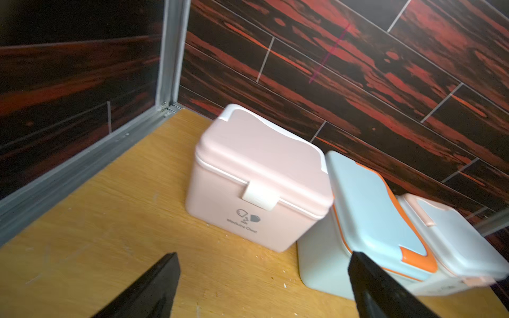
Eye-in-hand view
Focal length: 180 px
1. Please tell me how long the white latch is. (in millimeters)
47 mm
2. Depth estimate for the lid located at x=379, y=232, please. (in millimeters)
250 mm
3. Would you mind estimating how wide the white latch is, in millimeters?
31 mm
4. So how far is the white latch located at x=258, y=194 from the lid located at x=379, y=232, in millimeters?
176 mm
